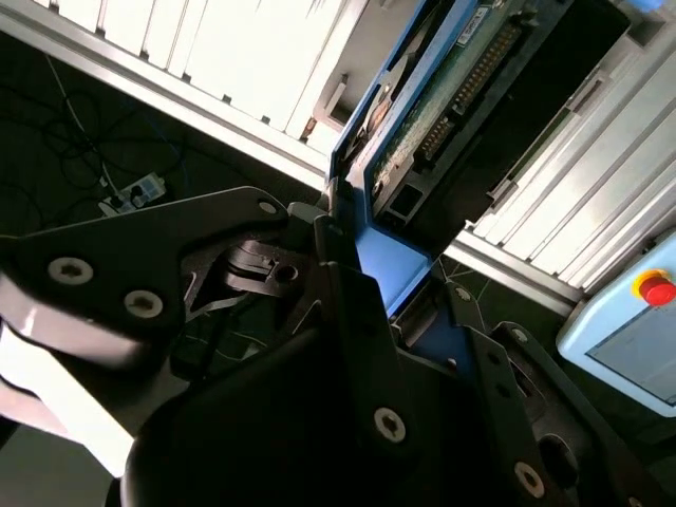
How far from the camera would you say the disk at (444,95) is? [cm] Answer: 12.1
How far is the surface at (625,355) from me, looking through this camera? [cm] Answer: 48.4
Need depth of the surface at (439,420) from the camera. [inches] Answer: 3.2
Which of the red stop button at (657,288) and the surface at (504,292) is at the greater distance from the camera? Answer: surface at (504,292)
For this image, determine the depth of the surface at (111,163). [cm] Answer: 129.6
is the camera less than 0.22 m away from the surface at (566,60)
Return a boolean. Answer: true
